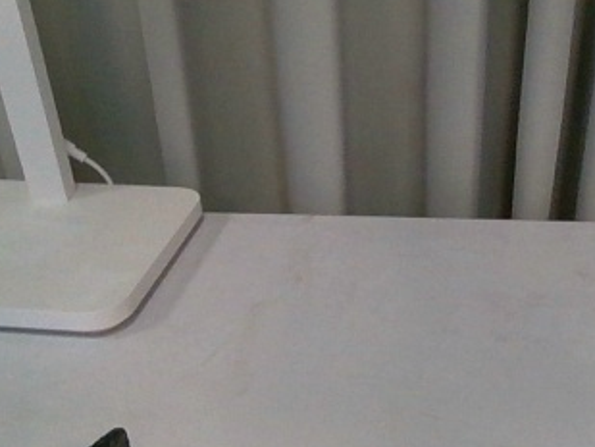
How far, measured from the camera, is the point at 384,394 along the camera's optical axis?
0.374 metres

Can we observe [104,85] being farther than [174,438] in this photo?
Yes

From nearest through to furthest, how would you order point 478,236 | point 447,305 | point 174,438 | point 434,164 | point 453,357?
point 174,438
point 453,357
point 447,305
point 478,236
point 434,164

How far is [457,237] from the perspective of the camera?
511mm

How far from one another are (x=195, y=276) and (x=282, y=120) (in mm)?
150

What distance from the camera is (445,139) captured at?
0.555 metres

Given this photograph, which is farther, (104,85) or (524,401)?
(104,85)

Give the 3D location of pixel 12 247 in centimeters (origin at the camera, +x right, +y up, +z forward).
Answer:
(-17.9, -1.6, 50.3)

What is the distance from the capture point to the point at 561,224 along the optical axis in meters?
0.518

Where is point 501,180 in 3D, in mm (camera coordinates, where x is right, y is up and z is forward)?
(155, 33, 575)

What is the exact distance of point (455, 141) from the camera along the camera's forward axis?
0.550 metres

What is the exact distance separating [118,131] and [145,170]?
3.6 centimetres

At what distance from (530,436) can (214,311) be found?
19.6 centimetres

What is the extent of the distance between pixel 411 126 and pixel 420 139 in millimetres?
13

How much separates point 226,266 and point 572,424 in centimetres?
24.0

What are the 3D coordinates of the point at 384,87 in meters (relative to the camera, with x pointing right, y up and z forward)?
(0.064, 0.098, 0.563)

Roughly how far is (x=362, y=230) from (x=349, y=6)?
0.507 ft

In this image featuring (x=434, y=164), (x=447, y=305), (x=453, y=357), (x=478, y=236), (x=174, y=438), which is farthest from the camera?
(x=434, y=164)

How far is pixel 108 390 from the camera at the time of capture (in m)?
0.394

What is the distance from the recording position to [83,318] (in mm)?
429

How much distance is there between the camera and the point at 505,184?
576 millimetres

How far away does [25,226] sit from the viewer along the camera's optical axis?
528mm

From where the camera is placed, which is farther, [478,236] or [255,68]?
[255,68]
